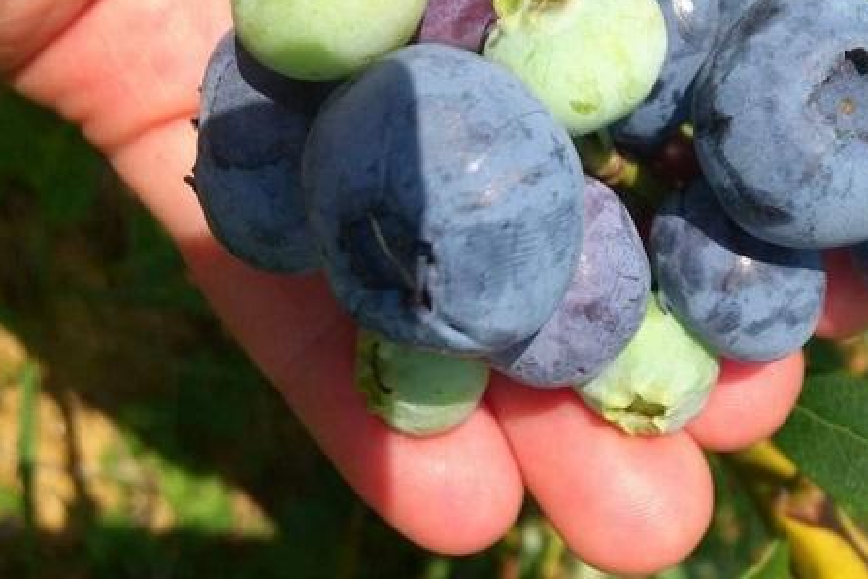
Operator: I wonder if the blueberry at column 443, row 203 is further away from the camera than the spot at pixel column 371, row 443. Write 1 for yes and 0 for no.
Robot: 0
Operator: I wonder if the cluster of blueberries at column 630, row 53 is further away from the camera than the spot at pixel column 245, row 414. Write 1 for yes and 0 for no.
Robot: 0
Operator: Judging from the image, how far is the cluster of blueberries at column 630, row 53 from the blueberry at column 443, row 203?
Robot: Around 2.4 cm.
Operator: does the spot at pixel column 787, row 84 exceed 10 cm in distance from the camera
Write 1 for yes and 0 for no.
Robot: 1
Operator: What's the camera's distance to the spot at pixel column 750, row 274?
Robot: 20.2 cm or so.
